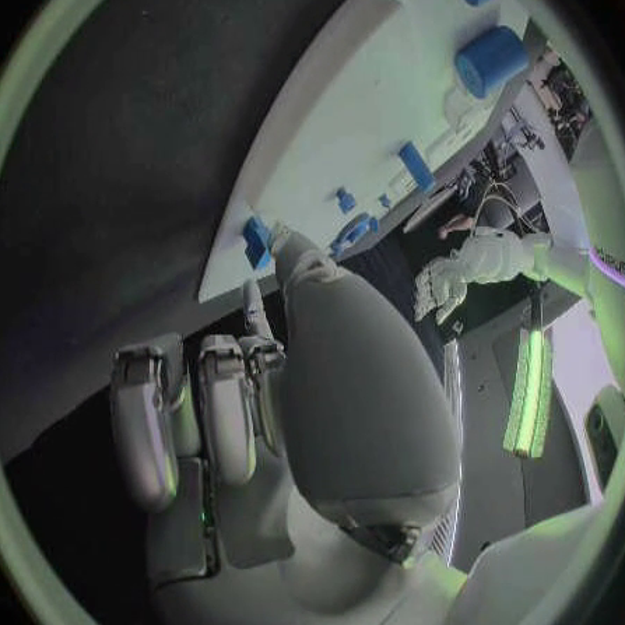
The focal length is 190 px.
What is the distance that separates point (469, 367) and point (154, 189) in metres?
2.765

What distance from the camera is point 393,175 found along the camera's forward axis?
0.207m

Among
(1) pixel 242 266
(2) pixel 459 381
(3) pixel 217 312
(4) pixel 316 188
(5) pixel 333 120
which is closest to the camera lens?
(5) pixel 333 120

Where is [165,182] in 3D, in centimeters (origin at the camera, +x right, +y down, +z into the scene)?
(-6.6, -4.8, 6.3)

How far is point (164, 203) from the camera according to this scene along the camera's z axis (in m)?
0.070

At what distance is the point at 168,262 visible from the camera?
0.103 m

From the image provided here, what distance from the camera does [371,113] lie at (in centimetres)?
7.9

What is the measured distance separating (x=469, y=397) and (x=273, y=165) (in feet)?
7.771

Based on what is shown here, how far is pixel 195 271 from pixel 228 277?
0.043 meters

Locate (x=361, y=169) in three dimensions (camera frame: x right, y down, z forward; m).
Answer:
(0.039, -0.091, 0.132)

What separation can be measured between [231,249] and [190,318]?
0.368 feet

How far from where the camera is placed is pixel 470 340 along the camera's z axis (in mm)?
2168

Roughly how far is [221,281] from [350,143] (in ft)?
0.482

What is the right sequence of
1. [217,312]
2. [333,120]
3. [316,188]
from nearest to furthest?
[333,120] → [316,188] → [217,312]

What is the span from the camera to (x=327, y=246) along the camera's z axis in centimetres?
32.2

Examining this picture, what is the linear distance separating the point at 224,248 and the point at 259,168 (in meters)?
0.063

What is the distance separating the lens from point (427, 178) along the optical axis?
0.128 m

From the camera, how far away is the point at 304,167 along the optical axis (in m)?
0.092

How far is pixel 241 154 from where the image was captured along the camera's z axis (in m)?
0.081

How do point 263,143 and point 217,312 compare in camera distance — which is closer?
point 263,143

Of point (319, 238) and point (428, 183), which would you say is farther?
point (319, 238)

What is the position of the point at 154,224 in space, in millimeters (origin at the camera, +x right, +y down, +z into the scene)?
(-82, -38, 74)
